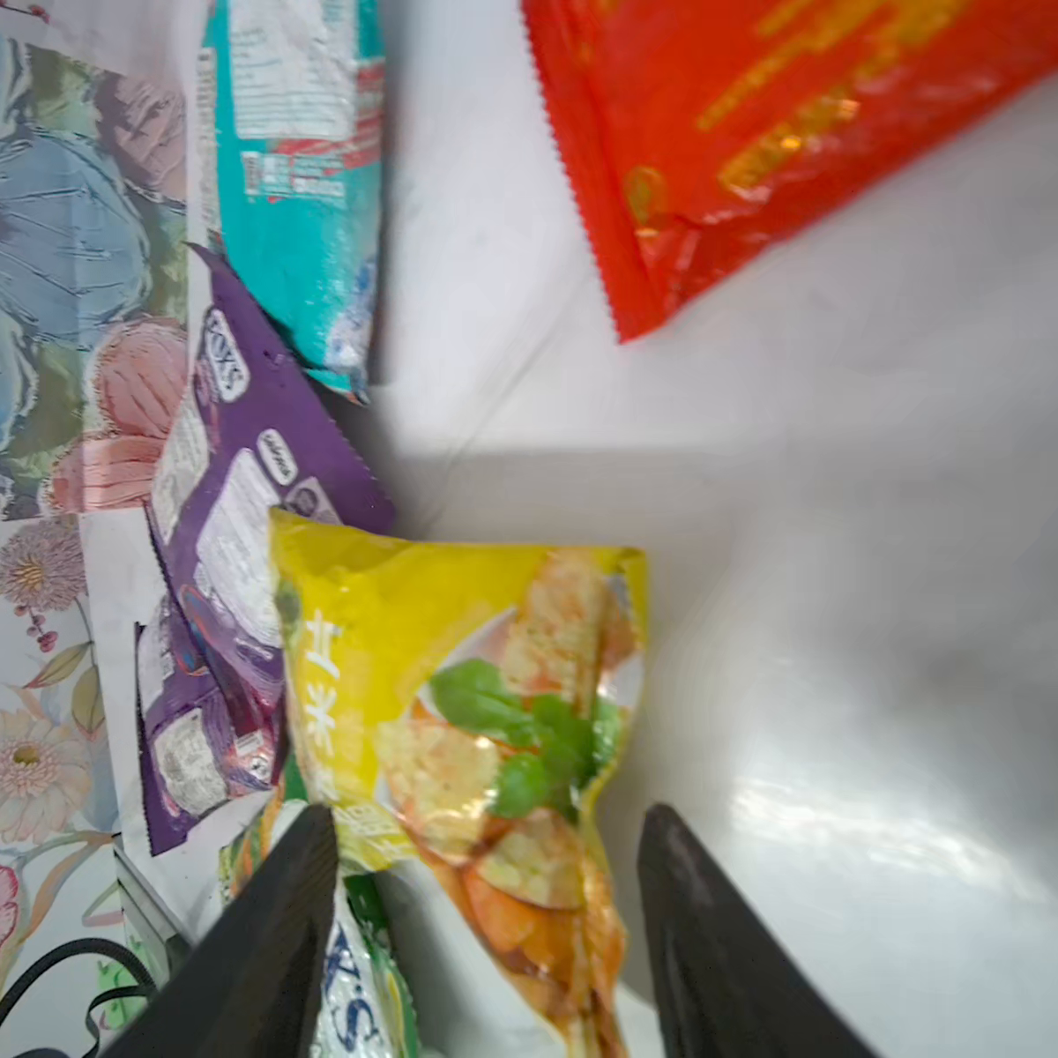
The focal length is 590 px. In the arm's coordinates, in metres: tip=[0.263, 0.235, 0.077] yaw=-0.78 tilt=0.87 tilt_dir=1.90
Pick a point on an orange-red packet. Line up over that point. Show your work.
Orange-red packet: at (757, 119)
Going straight down, the gripper lands at: (674, 707)
Offset right in the picture ≈ 0.020 m
Offset up in the picture ≈ 0.109 m
Picture right, in the arm's axes = (cos(yaw), sin(yaw)) = (cos(-0.78), sin(-0.78)) = (0.711, -0.703)
Picture up, in the arm's axes = (-sin(yaw), cos(yaw)) = (0.703, 0.711)
Move = offset right × picture right + offset up × picture up = 0.020 × (0.711, -0.703) + 0.109 × (0.703, 0.711) = (0.091, 0.063) m
New position = tip + move = (0.263, 0.235) + (0.091, 0.063) = (0.354, 0.298) m
Distance to move = √(0.091² + 0.063²) = 0.111 m
Lined up to begin with (within 0.02 m)? 0.111 ≥ 0.02, so no
